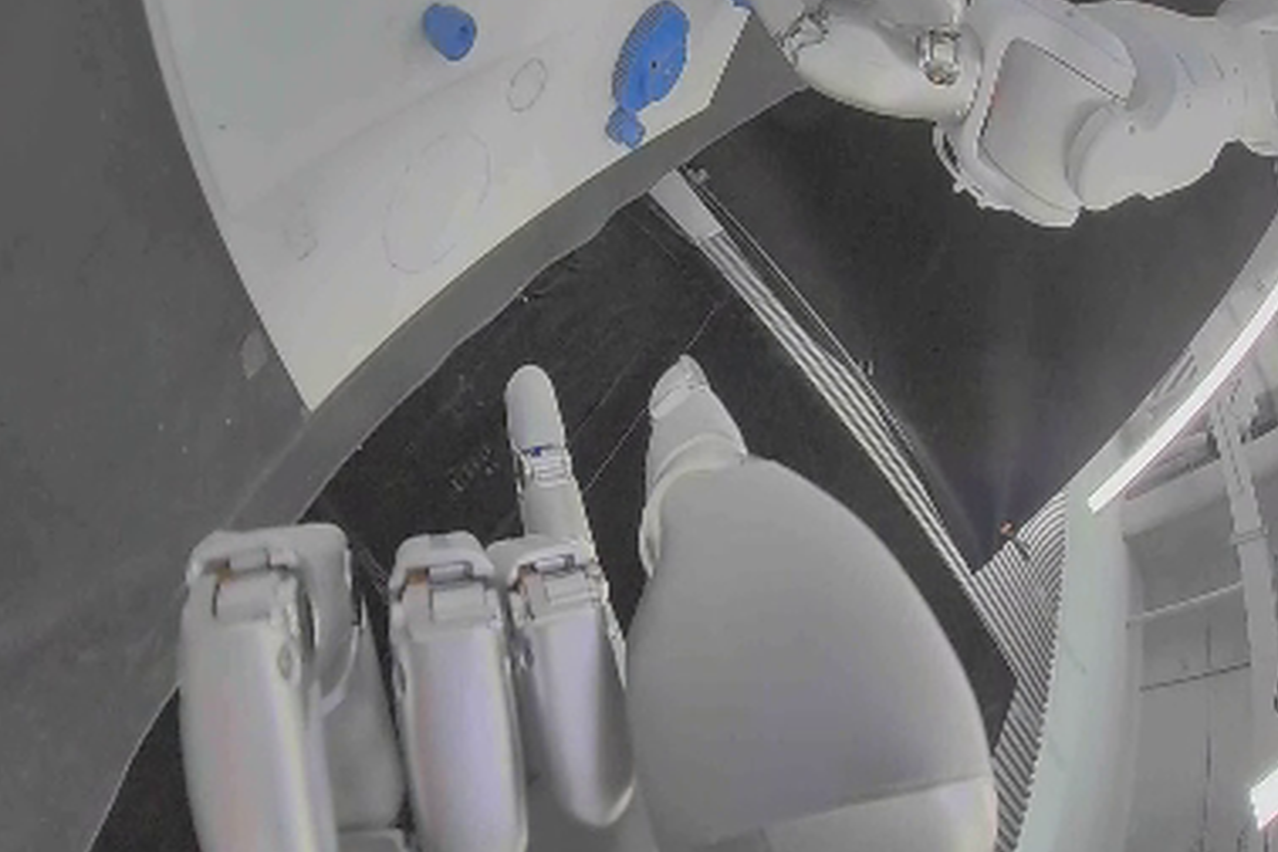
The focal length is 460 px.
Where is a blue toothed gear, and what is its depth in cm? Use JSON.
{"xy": [650, 62], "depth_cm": 22.4}
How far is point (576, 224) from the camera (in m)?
0.34
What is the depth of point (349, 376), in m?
0.21
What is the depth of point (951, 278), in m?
0.95
